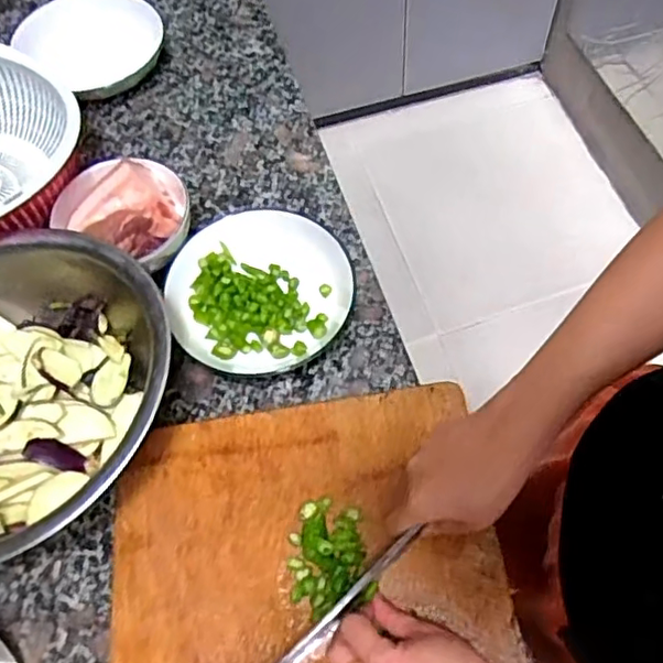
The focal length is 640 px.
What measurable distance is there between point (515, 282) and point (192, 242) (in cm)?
108.2

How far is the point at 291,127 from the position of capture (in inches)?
28.52

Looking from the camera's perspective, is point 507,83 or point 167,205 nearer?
point 167,205

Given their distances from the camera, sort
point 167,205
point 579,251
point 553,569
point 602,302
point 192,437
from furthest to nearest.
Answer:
1. point 579,251
2. point 167,205
3. point 192,437
4. point 553,569
5. point 602,302

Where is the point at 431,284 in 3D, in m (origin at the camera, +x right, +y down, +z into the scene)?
(0.256, -0.121, 1.599)

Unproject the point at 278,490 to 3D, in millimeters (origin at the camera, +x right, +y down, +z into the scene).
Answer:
(-41, 127, 534)

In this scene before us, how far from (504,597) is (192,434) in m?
0.282

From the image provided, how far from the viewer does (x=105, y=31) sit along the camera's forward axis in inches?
30.22

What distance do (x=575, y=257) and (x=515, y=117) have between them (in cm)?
41.0

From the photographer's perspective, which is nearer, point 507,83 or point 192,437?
point 192,437

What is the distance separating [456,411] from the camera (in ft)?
1.784

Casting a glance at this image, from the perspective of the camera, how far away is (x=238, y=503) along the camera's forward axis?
53.4 centimetres

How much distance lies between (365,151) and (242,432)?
1196 millimetres

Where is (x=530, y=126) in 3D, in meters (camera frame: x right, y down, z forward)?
(0.518, -0.536, 1.581)

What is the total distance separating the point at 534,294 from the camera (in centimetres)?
154.2

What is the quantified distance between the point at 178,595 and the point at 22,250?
32.0cm

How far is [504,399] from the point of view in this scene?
403 mm

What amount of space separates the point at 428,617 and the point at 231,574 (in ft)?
0.500

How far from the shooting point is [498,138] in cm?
157.7

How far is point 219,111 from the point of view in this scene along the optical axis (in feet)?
2.431

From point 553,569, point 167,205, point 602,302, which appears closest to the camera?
point 602,302

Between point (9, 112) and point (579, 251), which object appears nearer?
point (9, 112)

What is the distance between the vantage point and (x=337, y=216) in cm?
67.0
